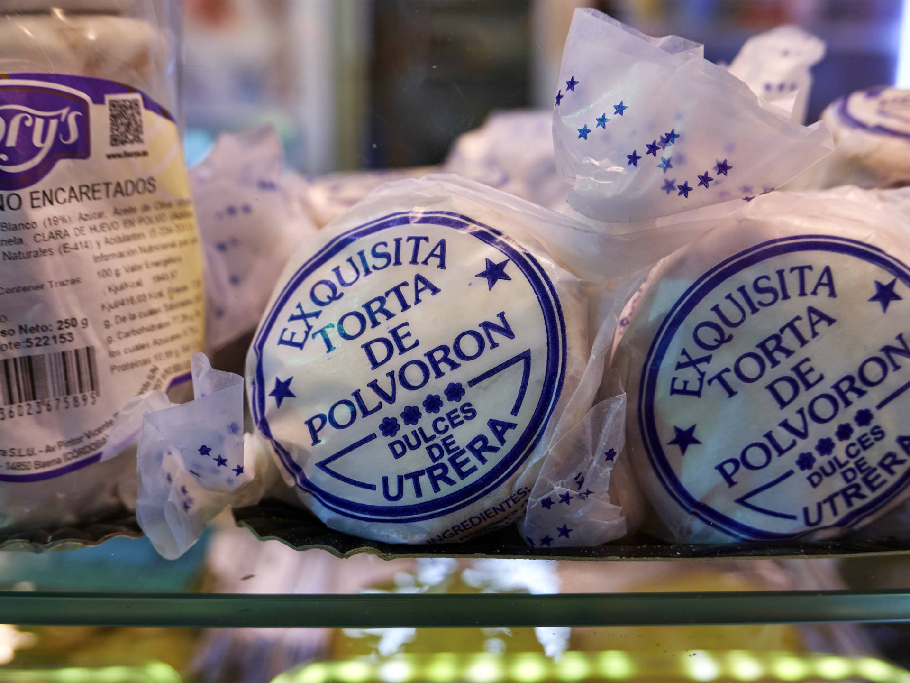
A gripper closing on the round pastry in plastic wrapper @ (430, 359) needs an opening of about 0.083 metres.
